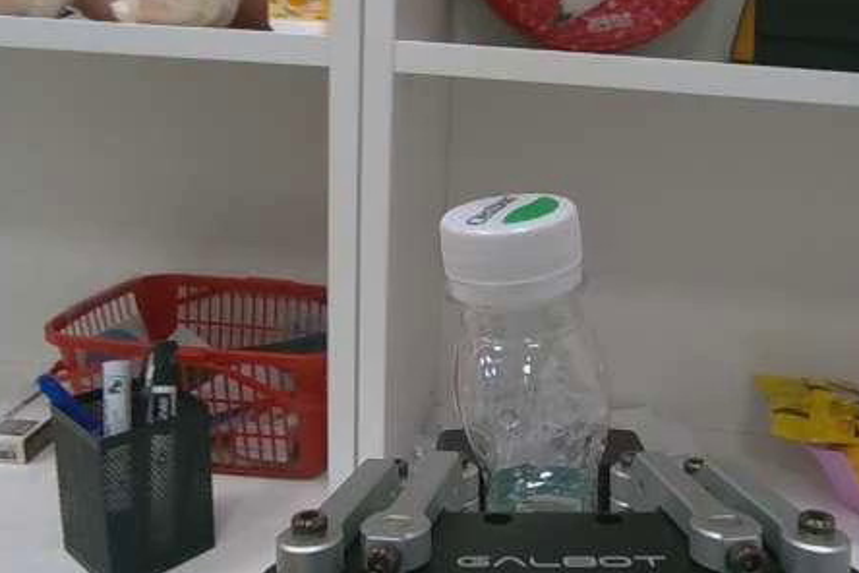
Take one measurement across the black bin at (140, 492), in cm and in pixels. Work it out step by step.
Actual size ≈ 9.1 cm
Edge pixels: (61, 499), (211, 487)
Size in the image = √((211 - 61)² + (499 - 487)²) = 150 px
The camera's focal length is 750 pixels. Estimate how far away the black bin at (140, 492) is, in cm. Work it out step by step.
Distance = focal length × actual size / size in the image = 750 × 9.1 / 150 = 45.5 cm
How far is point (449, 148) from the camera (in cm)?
66.8
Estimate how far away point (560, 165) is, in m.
0.66
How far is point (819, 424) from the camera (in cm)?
60.5
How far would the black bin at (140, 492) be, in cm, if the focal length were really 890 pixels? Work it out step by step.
Distance = focal length × actual size / size in the image = 890 × 9.1 / 150 = 54.0 cm
